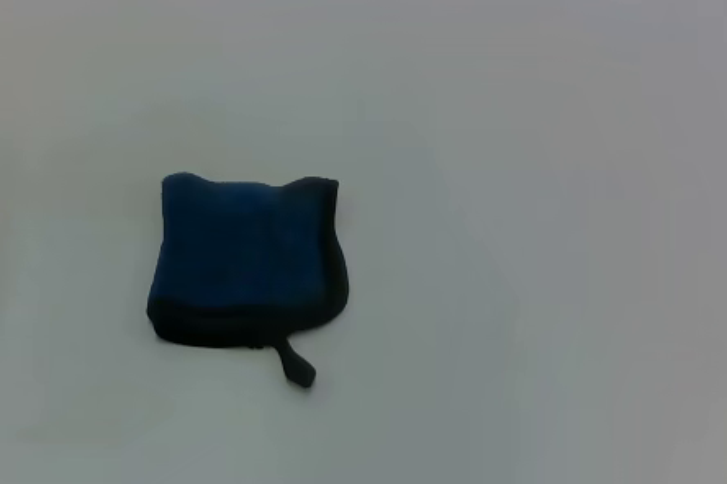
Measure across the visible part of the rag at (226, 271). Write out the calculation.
Real size ≈ 11.3 cm
Edges: (157, 263), (347, 287)
Size in the image = √((347 − 157)² + (287 − 263)²) = 192 px
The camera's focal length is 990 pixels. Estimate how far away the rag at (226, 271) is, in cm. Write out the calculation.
Depth = focal length × real size ÷ size in the image = 990 × 11.3 ÷ 192 = 58.3 cm
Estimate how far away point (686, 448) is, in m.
0.52
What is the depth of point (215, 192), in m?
0.62
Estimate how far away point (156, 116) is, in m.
0.68
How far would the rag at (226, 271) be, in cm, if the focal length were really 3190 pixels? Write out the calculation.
Depth = focal length × real size ÷ size in the image = 3190 × 11.3 ÷ 192 = 187.7 cm
